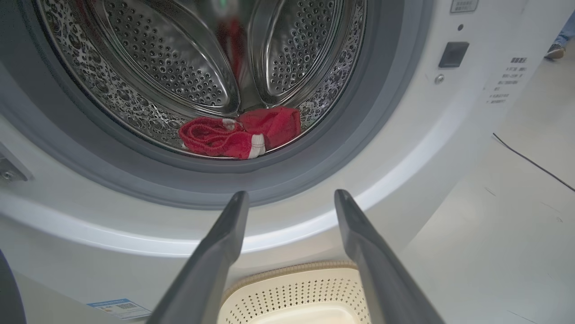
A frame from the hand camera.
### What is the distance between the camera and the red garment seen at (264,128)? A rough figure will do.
It's 11 in away.

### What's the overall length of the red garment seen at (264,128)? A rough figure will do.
Approximately 6 in.

